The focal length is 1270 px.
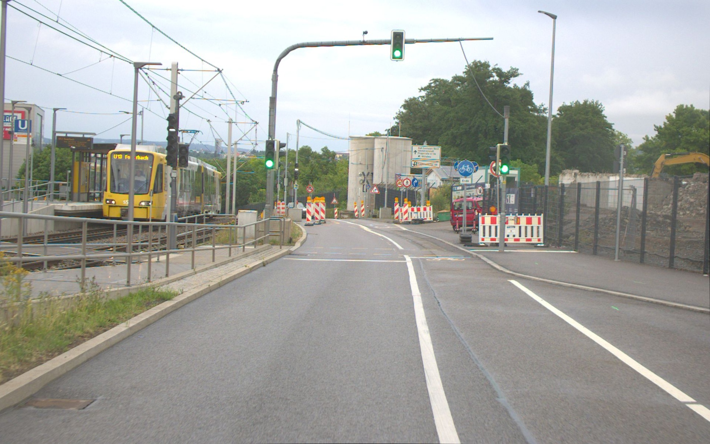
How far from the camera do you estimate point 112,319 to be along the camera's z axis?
1361 centimetres

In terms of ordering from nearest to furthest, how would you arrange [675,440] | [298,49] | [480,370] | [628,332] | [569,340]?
[675,440]
[480,370]
[569,340]
[628,332]
[298,49]

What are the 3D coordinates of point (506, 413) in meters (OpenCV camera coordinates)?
(1.08, 1.37, 8.93)

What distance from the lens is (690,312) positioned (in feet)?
57.4

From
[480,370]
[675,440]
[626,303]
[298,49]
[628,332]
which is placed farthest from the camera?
[298,49]

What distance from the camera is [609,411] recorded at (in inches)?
359

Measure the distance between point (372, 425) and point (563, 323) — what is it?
7.51m

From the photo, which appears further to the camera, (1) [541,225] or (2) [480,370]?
(1) [541,225]

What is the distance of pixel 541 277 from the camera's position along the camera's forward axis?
24.3 metres

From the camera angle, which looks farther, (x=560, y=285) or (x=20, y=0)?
(x=560, y=285)

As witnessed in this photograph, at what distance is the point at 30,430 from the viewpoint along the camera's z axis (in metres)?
8.16

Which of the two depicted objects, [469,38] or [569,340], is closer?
[569,340]

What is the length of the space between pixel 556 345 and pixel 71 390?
5406 millimetres

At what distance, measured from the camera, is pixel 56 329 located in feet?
40.0

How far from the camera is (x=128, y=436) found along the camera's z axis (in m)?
7.95

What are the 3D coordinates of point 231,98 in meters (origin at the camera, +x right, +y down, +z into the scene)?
(-5.39, -5.25, 56.21)

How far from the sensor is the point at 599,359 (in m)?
12.2

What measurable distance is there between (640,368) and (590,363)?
53 centimetres

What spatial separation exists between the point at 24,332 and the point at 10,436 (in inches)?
154

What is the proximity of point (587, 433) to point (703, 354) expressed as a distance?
469 cm

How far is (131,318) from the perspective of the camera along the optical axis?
47.5 feet

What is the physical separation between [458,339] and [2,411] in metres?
6.05

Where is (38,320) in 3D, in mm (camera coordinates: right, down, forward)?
(-3054, 998, 12324)
